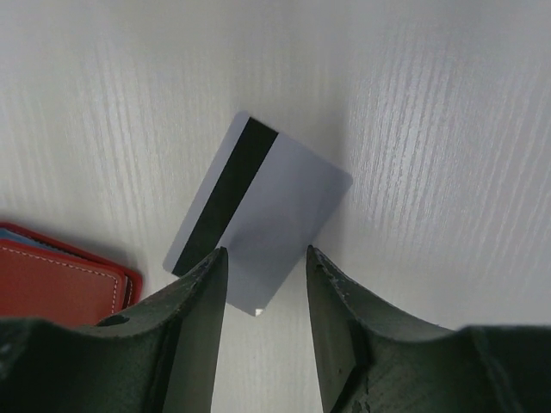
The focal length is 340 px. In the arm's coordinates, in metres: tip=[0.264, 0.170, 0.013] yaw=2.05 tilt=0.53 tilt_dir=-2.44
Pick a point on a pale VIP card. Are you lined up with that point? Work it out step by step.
Pale VIP card: at (269, 194)
Going straight down, the gripper lands at: (268, 250)
Error right in the image: about 0.000 m
Error up in the image: about 0.028 m
Image right, in the arm's axes = (cos(yaw), sin(yaw)) = (cos(2.05), sin(2.05)) = (-0.461, 0.887)
Image up, in the arm's axes = (-sin(yaw), cos(yaw)) = (-0.887, -0.461)
Move = error right * image right + error up * image up = 0.000 * (-0.461, 0.887) + 0.028 * (-0.887, -0.461) = (-0.025, -0.013) m
Goal = tip + move = (0.264, 0.170) + (-0.025, -0.013) = (0.239, 0.157) m
Distance to move = sqrt((-0.025)^2 + (-0.013)^2) = 0.028 m
Lined up (within 0.02 m)? 0.028 >= 0.02, so no
